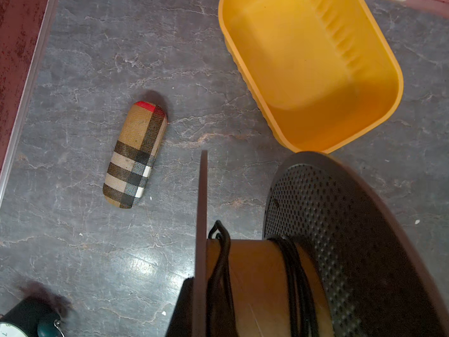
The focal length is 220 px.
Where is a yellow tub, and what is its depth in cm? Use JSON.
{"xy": [307, 44], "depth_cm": 32.9}
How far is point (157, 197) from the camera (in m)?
0.358
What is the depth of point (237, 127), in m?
0.345
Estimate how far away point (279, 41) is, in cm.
33.2
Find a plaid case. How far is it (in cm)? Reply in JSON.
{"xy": [142, 133], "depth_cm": 32.3}
